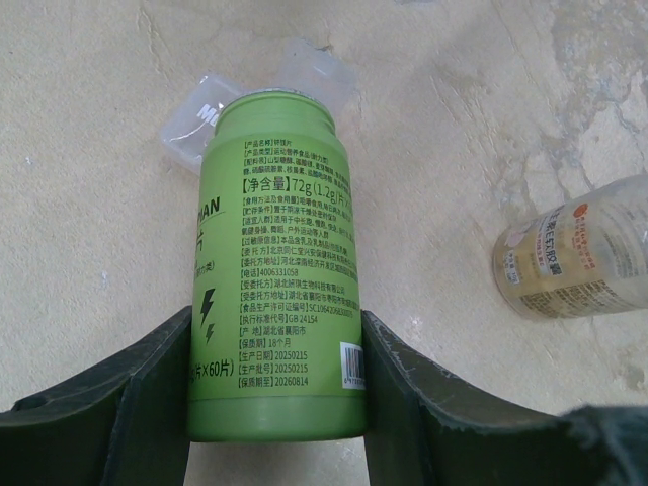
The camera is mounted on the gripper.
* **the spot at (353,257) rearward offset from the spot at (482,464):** 3.1 inches
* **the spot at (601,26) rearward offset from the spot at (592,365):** 3.0 inches
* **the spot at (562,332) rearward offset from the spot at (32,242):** 2.3 inches
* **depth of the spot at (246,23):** 8.6 inches
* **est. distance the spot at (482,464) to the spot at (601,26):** 13.4 inches
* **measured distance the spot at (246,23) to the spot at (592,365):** 9.6 inches
